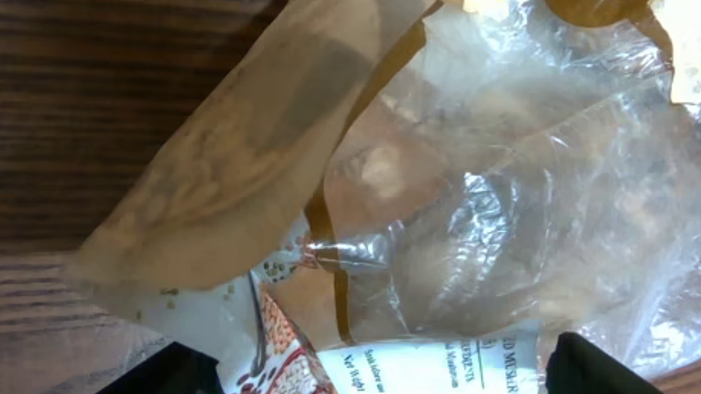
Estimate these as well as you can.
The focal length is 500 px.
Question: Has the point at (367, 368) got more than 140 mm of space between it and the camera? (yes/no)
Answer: no

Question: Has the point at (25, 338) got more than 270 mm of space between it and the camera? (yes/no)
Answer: no

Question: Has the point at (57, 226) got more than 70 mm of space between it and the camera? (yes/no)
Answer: yes

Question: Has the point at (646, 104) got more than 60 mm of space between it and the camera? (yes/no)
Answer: yes

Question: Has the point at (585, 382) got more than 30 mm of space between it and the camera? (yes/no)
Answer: yes

